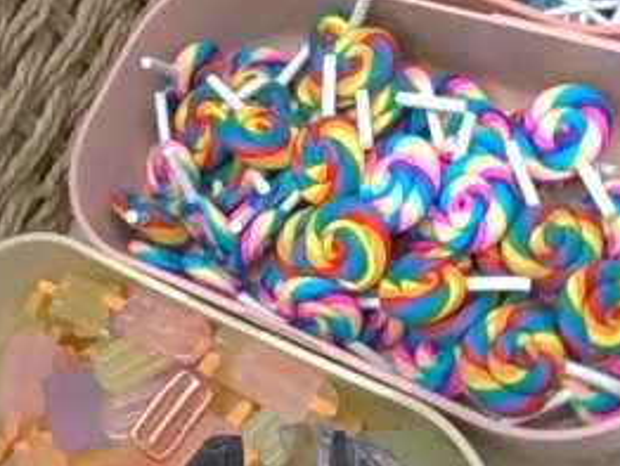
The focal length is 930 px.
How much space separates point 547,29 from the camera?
0.804 feet

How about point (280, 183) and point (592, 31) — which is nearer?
point (592, 31)

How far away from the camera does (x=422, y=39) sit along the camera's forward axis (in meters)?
0.271

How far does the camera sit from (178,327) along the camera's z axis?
0.268 meters

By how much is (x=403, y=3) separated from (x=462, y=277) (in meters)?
0.079

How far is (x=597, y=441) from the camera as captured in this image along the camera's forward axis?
21.1cm

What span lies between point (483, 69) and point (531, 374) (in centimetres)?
8.9

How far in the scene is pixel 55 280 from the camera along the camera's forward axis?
28.9 centimetres

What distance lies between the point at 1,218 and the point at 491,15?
166mm

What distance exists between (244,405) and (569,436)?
3.68 inches

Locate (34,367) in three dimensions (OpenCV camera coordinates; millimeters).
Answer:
(-86, 42, 286)

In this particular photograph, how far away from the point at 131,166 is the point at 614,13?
0.152 meters

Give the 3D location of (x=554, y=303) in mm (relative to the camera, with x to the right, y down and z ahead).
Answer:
(62, 18, 236)

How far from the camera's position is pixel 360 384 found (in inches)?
8.87

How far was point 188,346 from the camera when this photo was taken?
267mm

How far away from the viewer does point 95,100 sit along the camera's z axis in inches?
12.63

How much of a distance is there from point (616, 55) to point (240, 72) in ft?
0.398

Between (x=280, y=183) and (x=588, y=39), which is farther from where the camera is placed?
(x=280, y=183)

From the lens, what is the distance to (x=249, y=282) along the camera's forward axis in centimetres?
27.8

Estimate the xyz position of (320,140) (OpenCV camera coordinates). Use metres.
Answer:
(0.003, -0.025, 0.265)
